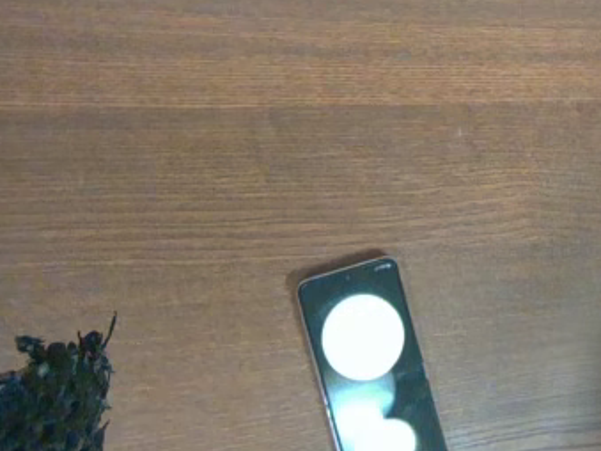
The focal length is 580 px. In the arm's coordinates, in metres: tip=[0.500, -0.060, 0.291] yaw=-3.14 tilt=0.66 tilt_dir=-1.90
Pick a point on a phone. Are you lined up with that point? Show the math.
Phone: at (389, 437)
Spot straight below the gripper: (272, 301)
Error right in the image ≈ 0.081 m
Error up in the image ≈ -0.090 m
Image right, in the arm's axes = (cos(yaw), sin(yaw)) = (cos(-3.14), sin(-3.14)) = (-1.000, -0.002)
Image up, in the arm's axes = (-sin(yaw), cos(yaw)) = (0.002, -1.000)
Move = error right × image right + error up × image up = 0.081 × (-1.000, -0.002) + (-0.090) × (0.002, -1.000) = (-0.081, 0.090) m
New position = tip + move = (0.500, -0.060) + (-0.081, 0.090) = (0.419, 0.030) m
Length of the move = √((-0.081)² + 0.090²) = 0.121 m
Lined up (within 0.02 m)? 0.121 ≥ 0.02, so no
